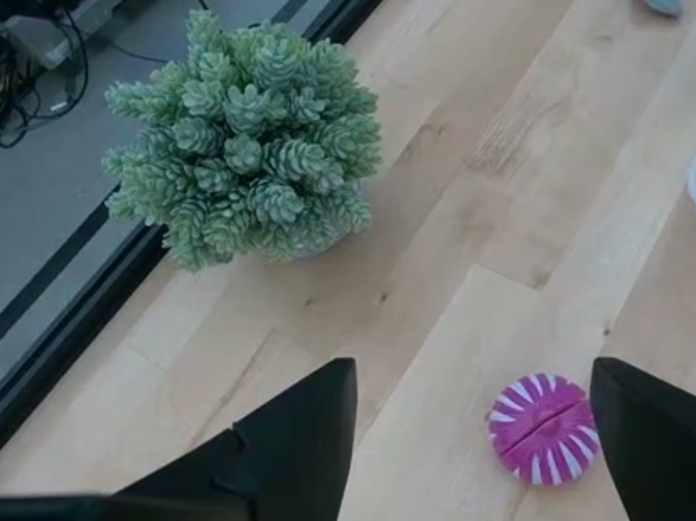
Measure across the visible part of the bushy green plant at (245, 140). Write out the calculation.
Physical size ≈ 12.3 cm
Edge pixels: (137, 140), (378, 140)
Apparent size = 378 − 137 = 241 px
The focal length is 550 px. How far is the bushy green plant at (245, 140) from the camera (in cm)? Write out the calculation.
Depth = focal length × physical size ÷ apparent size = 550 × 12.3 ÷ 241 = 28.1 cm
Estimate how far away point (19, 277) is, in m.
1.656
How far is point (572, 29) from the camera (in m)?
0.426
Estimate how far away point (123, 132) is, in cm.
184.9
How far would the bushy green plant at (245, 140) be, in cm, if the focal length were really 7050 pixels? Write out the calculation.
Depth = focal length × physical size ÷ apparent size = 7050 × 12.3 ÷ 241 = 359.8 cm
